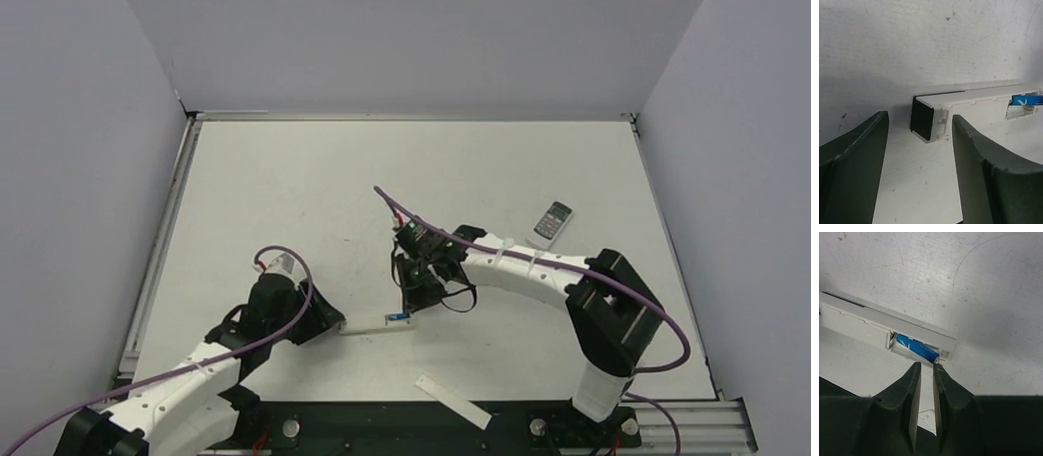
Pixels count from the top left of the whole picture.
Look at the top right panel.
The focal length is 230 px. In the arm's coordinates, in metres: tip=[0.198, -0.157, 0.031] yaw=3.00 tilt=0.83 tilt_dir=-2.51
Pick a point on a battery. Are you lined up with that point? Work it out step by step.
Battery: at (1027, 100)
Spot straight below the gripper: (903, 108)
Error right in the picture: about 0.121 m
Error up in the picture: about -0.014 m, after correcting for the viewing angle (in raw pixels, the point is above the landing spot)
Picture right, in the arm's axes = (cos(yaw), sin(yaw)) = (cos(3.00), sin(3.00)) = (-0.990, 0.141)
Picture up, in the arm's axes = (-sin(yaw), cos(yaw)) = (-0.141, -0.990)
Move = error right * picture right + error up * picture up = 0.121 * (-0.990, 0.141) + (-0.014) * (-0.141, -0.990) = (-0.118, 0.031) m
New position = tip + move = (0.198, -0.157) + (-0.118, 0.031) = (0.080, -0.126) m
Length of the move = sqrt((-0.118)^2 + 0.031^2) = 0.122 m
Lined up (within 0.02 m)? 0.122 >= 0.02, so no
